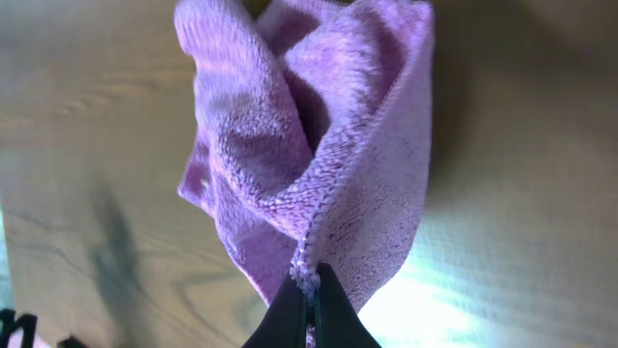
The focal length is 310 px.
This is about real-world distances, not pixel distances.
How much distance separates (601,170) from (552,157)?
1.9 cm

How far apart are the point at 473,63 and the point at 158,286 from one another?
0.38m

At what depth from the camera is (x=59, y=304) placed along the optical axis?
56.9 cm

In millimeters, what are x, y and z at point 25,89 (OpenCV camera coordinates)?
(-498, -148, 551)

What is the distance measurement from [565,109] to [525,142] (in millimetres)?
21

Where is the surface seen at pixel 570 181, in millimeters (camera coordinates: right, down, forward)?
(127, 4, 150)

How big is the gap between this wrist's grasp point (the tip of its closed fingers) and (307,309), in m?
0.03

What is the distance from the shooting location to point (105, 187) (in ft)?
1.37

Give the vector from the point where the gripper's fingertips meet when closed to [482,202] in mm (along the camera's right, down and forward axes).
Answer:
(97, -18, 77)

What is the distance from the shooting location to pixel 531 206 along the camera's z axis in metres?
0.16

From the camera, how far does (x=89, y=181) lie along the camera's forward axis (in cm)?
44.4

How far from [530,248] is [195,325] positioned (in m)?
0.32

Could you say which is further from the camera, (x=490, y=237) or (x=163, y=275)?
(x=163, y=275)

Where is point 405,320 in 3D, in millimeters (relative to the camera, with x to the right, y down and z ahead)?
(65, 96, 203)

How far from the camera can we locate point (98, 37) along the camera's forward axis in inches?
15.34

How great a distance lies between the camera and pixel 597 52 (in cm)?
14.0

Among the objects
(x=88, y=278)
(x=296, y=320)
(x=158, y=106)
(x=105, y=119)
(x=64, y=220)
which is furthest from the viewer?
(x=64, y=220)

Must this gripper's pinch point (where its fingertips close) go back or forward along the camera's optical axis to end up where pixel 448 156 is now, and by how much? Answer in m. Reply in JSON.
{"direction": "forward", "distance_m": 0.084}

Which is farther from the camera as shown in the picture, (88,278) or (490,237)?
(88,278)

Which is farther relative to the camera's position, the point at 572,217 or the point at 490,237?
the point at 490,237

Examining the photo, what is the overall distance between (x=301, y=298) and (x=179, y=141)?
28.3 cm

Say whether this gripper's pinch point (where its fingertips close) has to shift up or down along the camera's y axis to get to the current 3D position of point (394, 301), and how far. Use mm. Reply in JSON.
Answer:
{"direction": "down", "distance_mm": 50}

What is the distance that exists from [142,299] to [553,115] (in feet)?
1.47

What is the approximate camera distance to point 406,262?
0.653 feet

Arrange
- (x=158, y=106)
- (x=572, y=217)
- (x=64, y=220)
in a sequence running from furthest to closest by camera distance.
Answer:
(x=64, y=220)
(x=158, y=106)
(x=572, y=217)

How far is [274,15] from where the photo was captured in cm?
22.9

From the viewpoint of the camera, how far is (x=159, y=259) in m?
0.36
